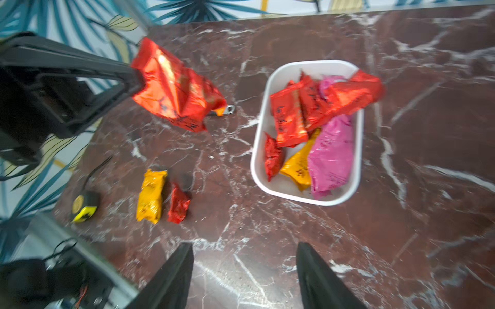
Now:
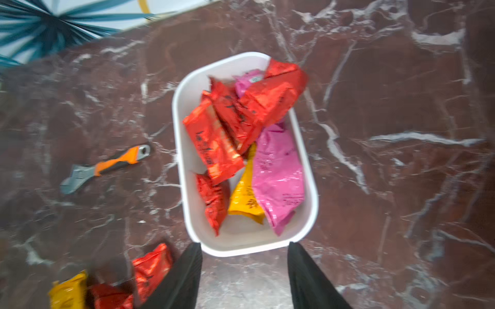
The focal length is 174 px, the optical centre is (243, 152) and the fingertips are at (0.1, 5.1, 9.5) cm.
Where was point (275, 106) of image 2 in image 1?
[350, 103]
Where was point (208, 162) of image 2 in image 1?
[280, 129]
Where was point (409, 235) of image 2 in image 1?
[430, 257]
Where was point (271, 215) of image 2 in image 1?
[315, 182]
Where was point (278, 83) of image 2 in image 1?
[359, 87]
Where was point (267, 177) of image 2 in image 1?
[322, 154]
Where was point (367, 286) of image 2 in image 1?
[373, 277]
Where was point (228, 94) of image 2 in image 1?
[312, 86]
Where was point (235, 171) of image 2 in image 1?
[297, 143]
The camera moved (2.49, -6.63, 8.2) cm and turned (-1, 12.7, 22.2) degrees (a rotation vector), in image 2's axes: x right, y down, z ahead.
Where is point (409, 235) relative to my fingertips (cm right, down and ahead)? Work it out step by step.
In image 1: (430, 257)
Lens distortion: small
Corrected for the turn = (430, 257) rotated by (1, -12.7, -22.2) degrees = (380, 177)
Disparity in y = 177 - 235 = -58 px
Pixels from centre = 177 - 152 = 25 px
Depth = (focal length * move down - pixels from centre * move ahead) / disparity = (174 * (-6.63) - 25 * 8.2) / (-58) = (-1153.62 - 205) / (-58) = -1358.62 / (-58) = 23.4 cm
Right of the camera ~ 22.4 cm
Down from the camera ~ 10.5 cm
From the fingertips = (right, down, depth) - fingertips = (22.4, 10.5, 23.4) - (0.1, 5.1, 9.5) = (22.3, 5.4, 13.9) cm
Between the fingers? no
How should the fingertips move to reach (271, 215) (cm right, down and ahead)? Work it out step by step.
In image 1: (315, 182)
Lens distortion: small
Corrected for the turn = (315, 182) rotated by (1, -12.7, -22.2) degrees = (279, 157)
Disparity in y = 157 - 215 = -58 px
Pixels from centre = 157 - 152 = 5 px
Depth = (focal length * move down - pixels from centre * move ahead) / disparity = (174 * (-6.63) - 5 * 8.2) / (-58) = (-1153.62 - 41) / (-58) = -1194.62 / (-58) = 20.6 cm
Right of the camera ~ 3.3 cm
Down from the camera ~ 6.9 cm
From the fingertips = (right, down, depth) - fingertips = (3.3, 6.9, 20.6) - (0.1, 5.1, 9.5) = (3.2, 1.8, 11.1) cm
Between the fingers? no
